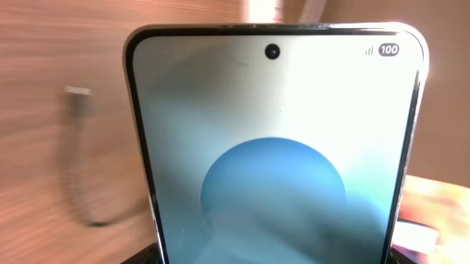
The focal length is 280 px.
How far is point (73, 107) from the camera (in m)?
0.284
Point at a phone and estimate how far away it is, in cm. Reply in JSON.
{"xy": [275, 105], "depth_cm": 7.2}
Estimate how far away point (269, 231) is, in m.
0.085
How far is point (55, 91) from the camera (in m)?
0.268
